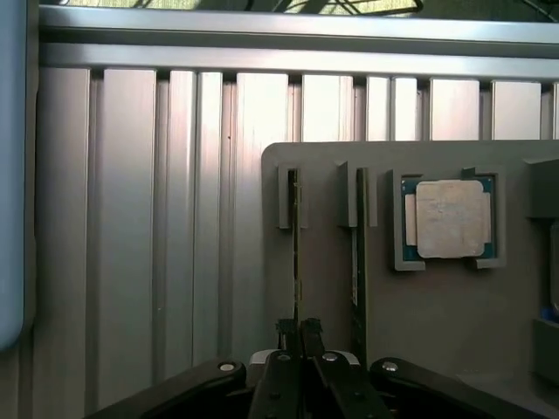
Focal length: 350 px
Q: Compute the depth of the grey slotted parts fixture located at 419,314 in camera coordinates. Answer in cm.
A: ~20.2cm
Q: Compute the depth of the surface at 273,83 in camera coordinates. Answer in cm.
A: ~20.9cm
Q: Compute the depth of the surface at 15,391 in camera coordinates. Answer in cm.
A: ~20.3cm
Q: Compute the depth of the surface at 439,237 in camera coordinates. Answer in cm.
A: ~19.0cm
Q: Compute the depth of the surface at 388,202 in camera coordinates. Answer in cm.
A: ~19.9cm
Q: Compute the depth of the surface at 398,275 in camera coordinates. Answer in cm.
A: ~20.2cm
